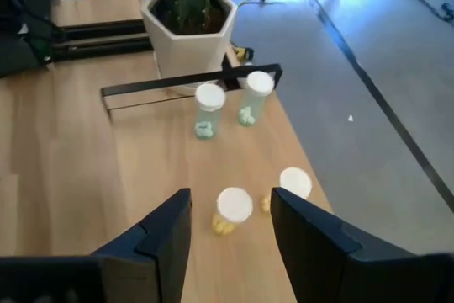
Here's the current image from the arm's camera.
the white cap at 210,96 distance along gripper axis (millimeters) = 153
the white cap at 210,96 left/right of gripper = left
